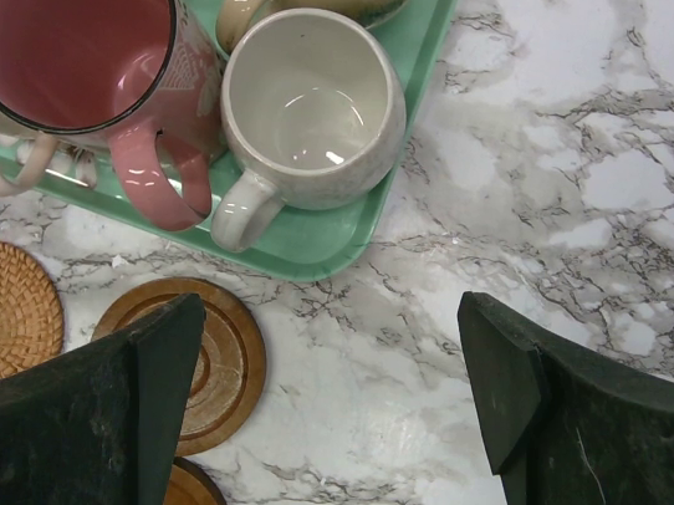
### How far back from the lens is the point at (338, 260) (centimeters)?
29.7

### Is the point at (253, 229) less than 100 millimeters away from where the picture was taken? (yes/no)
No

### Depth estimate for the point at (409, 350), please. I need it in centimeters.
30.7

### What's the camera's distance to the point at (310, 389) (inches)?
12.2

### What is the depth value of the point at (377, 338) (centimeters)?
30.8

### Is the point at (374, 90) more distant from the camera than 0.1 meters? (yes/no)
Yes

